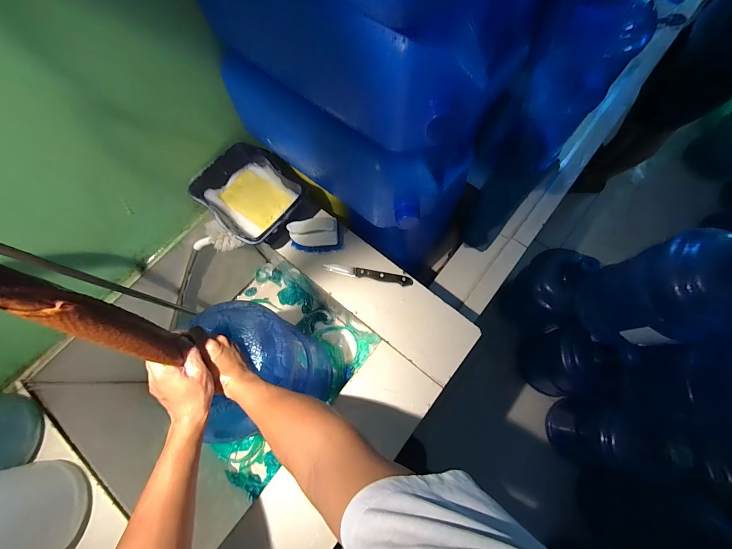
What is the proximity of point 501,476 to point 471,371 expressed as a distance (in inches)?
16.65

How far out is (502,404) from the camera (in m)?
1.342

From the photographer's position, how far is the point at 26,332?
598 mm

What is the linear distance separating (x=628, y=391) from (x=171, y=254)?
1.333 m

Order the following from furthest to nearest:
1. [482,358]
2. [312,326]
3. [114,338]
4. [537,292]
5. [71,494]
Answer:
1. [482,358]
2. [537,292]
3. [312,326]
4. [71,494]
5. [114,338]

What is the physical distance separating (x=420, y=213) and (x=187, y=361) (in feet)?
1.330

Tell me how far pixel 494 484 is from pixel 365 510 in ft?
4.531

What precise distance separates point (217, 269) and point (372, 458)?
87.5 centimetres

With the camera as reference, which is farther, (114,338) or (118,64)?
(118,64)

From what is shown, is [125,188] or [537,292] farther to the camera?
[537,292]

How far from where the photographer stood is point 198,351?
17.84 inches

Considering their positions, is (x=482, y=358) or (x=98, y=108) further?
(x=482, y=358)

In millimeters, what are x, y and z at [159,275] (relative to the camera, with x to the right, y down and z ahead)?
(-463, 2, 692)

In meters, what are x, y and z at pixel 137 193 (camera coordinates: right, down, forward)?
(-0.421, -0.150, 0.567)

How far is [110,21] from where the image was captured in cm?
46.8

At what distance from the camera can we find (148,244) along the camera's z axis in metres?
0.638

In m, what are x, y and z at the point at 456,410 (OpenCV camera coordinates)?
(0.428, 0.640, 1.453)

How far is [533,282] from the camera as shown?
117.4 centimetres

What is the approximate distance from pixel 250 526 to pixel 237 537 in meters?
0.024

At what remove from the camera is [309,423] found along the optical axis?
0.336 metres

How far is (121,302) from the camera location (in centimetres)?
65.6

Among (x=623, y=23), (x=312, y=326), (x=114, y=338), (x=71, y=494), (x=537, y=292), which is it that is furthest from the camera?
(x=537, y=292)

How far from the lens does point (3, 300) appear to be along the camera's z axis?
9.68 inches
